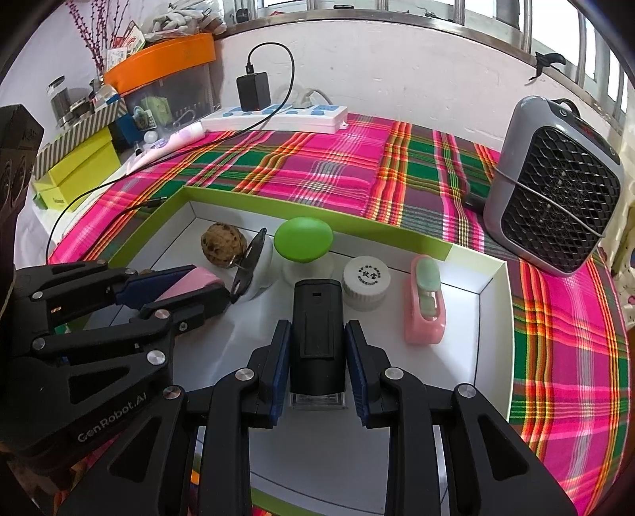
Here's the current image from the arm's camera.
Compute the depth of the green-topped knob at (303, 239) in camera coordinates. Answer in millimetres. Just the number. 132
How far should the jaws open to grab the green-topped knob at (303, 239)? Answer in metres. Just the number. 0.032
